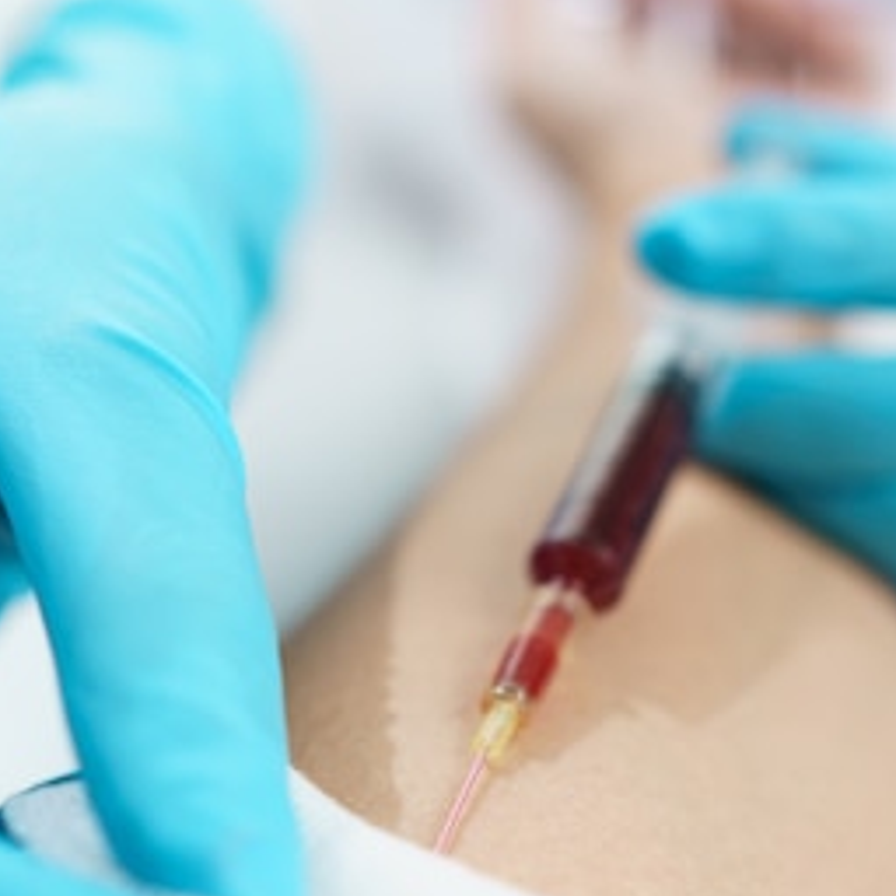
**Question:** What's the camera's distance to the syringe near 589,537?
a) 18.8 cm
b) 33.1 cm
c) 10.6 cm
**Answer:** b

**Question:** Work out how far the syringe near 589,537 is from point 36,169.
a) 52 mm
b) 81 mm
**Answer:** b

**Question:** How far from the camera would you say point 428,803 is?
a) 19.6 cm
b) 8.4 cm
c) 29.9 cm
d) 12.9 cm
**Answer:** c

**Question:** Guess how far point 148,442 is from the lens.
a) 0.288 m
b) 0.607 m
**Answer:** a

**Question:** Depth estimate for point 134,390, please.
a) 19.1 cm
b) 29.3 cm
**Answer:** b

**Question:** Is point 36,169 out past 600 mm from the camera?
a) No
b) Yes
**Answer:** a

